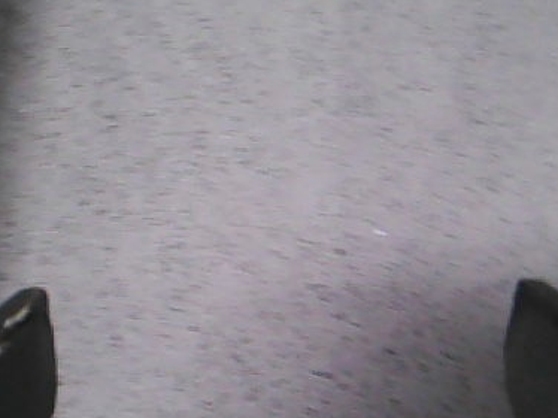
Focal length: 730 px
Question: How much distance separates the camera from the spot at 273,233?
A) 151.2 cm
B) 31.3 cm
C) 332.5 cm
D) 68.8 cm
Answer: B) 31.3 cm

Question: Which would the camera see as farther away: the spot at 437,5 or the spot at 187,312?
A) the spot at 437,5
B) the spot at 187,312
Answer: A) the spot at 437,5

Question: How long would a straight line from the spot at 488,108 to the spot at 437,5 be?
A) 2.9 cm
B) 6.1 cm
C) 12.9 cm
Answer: B) 6.1 cm

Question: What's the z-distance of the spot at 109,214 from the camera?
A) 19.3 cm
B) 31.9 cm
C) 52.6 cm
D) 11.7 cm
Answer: B) 31.9 cm

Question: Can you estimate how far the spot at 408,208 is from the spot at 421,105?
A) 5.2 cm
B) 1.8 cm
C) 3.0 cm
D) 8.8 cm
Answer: A) 5.2 cm

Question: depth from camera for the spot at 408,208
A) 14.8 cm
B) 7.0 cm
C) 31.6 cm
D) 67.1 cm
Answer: C) 31.6 cm

